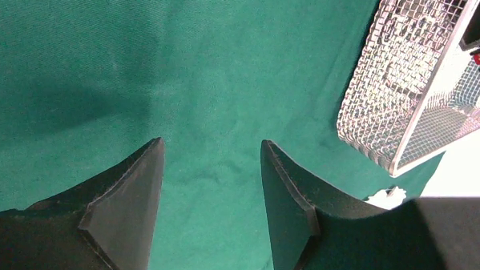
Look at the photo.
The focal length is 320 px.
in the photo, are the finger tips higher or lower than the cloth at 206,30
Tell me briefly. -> In the photo, the finger tips appear lower than the cloth at 206,30.
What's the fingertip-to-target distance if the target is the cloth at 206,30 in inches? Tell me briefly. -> Around 2.4 in, I'd say.
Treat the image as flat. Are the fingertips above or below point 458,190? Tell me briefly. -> The fingertips appear above point 458,190 in the image.
